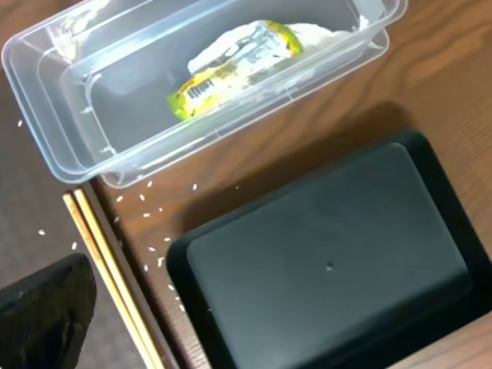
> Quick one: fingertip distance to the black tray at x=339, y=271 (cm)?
32.9
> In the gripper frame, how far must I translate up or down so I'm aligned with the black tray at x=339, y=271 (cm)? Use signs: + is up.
-21.5
